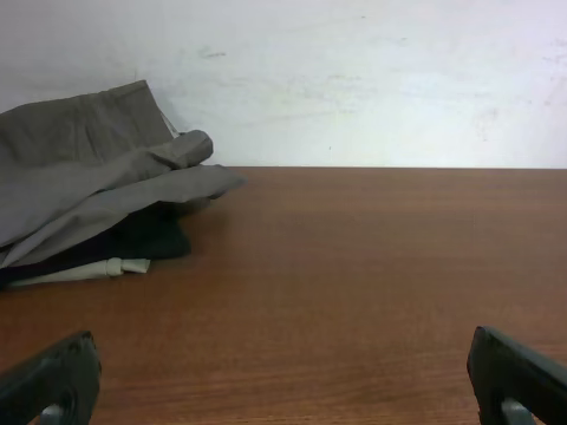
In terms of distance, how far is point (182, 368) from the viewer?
28.9 centimetres

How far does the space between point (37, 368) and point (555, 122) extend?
2.556 feet

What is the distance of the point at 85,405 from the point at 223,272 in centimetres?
30.4

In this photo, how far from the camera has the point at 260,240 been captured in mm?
445

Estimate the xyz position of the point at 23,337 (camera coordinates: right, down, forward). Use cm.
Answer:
(-20.9, 10.0, 30.7)

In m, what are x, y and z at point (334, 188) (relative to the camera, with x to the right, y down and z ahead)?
(0.077, -0.036, 0.573)

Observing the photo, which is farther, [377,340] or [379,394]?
[377,340]

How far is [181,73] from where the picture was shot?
55.0 centimetres

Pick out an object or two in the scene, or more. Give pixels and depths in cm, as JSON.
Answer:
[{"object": "white wall", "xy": [382, 71], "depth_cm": 57.2}]

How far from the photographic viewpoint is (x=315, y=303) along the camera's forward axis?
0.358m

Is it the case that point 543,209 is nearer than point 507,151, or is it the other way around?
point 543,209

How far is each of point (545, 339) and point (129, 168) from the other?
0.405 meters

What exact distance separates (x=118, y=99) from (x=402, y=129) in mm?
426

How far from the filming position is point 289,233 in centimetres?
46.0

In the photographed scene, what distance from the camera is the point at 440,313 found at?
0.353m

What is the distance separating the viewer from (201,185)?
397 mm

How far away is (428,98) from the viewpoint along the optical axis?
59.8cm

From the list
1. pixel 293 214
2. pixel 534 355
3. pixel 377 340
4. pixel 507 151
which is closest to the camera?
pixel 534 355
